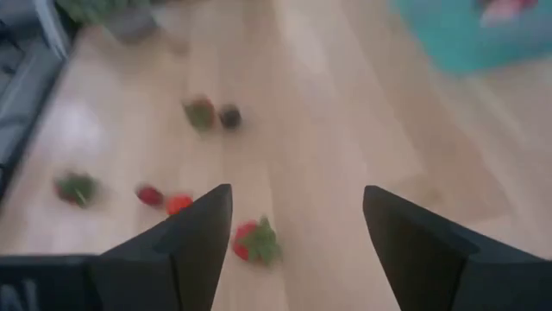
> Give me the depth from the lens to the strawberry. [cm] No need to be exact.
22
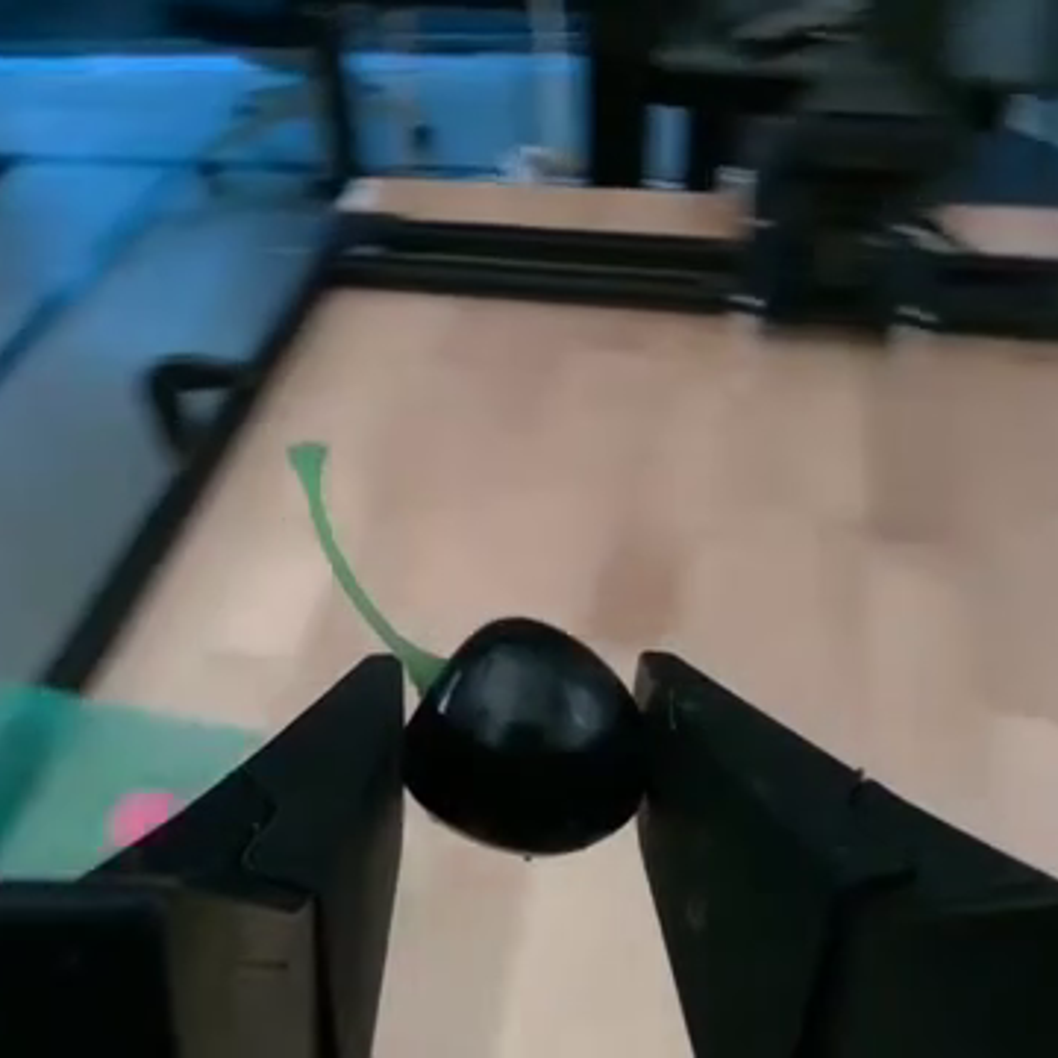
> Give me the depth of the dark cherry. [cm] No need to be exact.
10
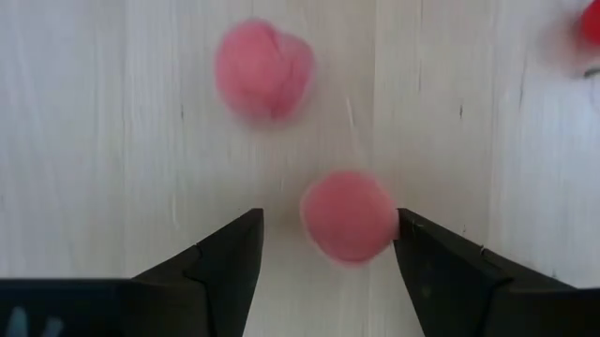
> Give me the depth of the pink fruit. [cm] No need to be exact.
10
